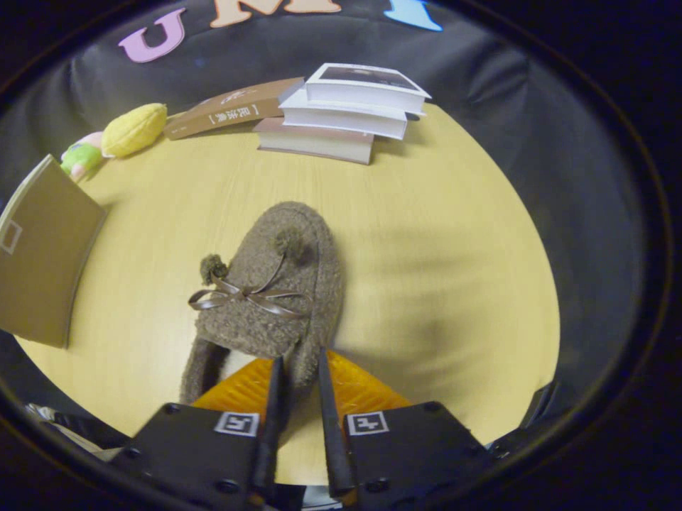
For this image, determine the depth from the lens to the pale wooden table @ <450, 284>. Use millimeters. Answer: 226mm
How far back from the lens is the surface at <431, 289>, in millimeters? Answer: 222mm
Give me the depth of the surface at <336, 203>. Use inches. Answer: 10.2in
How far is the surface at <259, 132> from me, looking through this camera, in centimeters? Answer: 27.0cm
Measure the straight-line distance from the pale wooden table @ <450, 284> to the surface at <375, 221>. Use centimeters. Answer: 11.2cm
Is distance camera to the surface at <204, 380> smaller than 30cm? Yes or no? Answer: Yes
